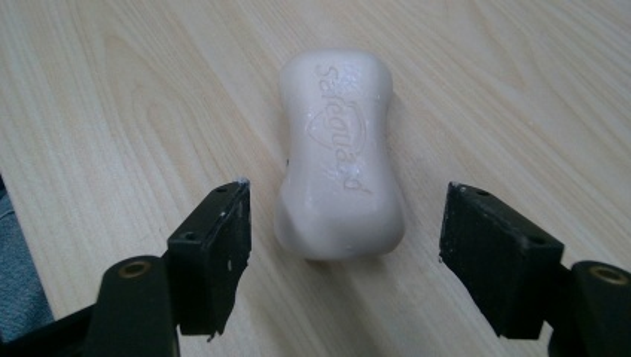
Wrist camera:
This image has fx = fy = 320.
Q: Where along the depth axis is the soap seen at column 340, row 156, counting from the camera? Use cm. Roughly is fine.
A: 12
Q: Estimate how far from the lens point column 70, row 36 is. Use cm. Roughly is fine.
A: 17
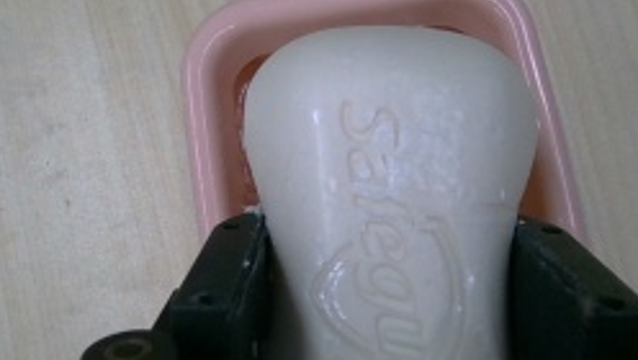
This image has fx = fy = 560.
Q: Where along the depth axis is the white soap bar seen at column 389, row 279, counting from the camera? Use cm. Roughly is fine.
A: 8
Q: Estimate how far from the lens point column 230, row 204 is. Use cm. Roughly is fine.
A: 13
